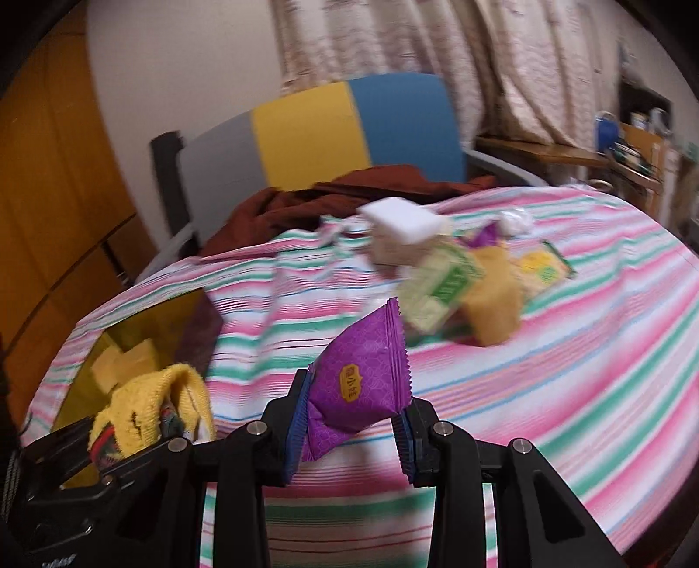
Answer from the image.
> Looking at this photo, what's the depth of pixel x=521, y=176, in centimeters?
~55.8 centimeters
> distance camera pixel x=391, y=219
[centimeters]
~28.3 centimeters
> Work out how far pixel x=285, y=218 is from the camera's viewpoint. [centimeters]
~55.2 centimeters
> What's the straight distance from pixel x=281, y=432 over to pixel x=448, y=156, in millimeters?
~1046 millimeters
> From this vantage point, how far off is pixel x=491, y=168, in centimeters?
~70.2 centimeters
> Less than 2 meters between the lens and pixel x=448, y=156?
yep
